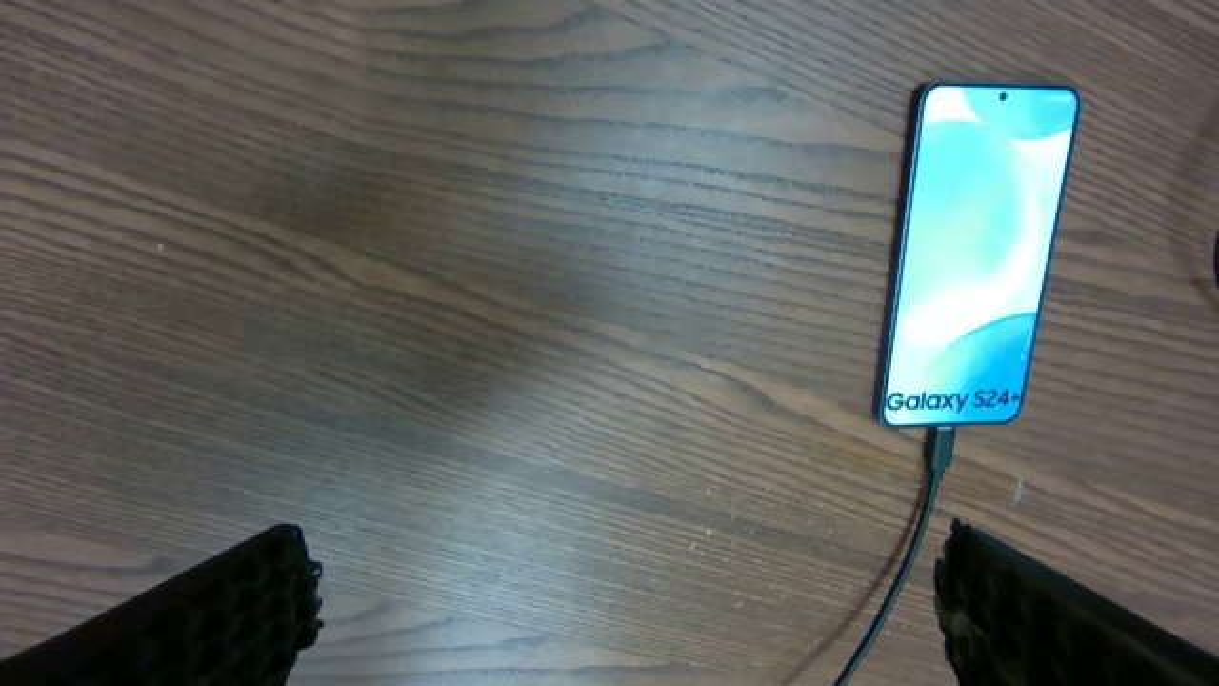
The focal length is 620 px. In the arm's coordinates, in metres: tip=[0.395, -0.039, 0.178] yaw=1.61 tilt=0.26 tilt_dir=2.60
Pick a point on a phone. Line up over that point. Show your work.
Phone: at (987, 161)
Spot straight below the gripper: (548, 321)
Error right in the image ≈ 0.195 m
Error up in the image ≈ 0.073 m
Image right, in the arm's axes = (cos(yaw), sin(yaw)) = (cos(1.61), sin(1.61)) = (-0.039, 0.999)
Image up, in the arm's axes = (-sin(yaw), cos(yaw)) = (-0.999, -0.039)
Move = error right × image right + error up × image up = 0.195 × (-0.039, 0.999) + 0.073 × (-0.999, -0.039) = (-0.081, 0.192) m
Target = tip + move = (0.395, -0.039) + (-0.081, 0.192) = (0.314, 0.153) m
Length of the move = √((-0.081)² + 0.192²) = 0.208 m
Lined up already (within 0.02 m)? 0.208 ≥ 0.02, so no
